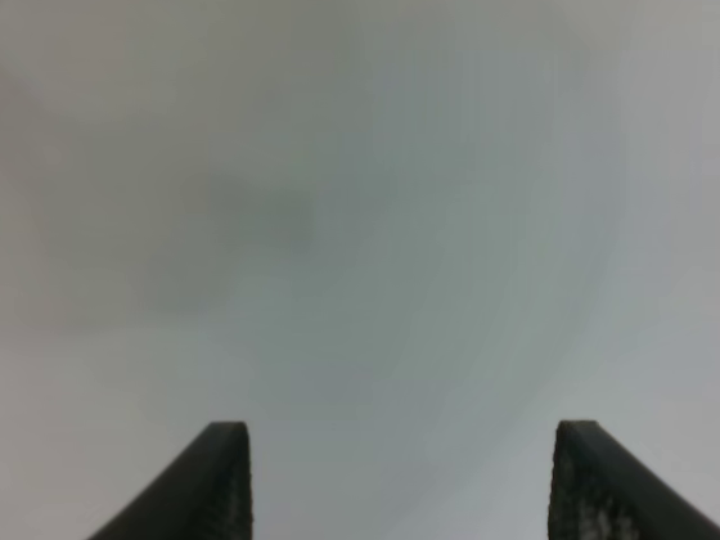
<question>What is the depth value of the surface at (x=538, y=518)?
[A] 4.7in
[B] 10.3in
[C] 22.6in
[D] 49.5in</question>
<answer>B</answer>
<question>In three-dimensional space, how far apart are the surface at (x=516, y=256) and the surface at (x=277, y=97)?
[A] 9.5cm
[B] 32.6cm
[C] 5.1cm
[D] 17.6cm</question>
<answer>A</answer>
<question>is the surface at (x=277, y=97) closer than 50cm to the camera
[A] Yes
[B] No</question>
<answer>A</answer>
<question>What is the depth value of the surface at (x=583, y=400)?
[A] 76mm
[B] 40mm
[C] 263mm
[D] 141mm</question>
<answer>C</answer>
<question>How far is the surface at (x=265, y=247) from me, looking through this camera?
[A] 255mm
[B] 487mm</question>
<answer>A</answer>
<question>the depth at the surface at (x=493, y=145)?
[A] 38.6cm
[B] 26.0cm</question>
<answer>B</answer>
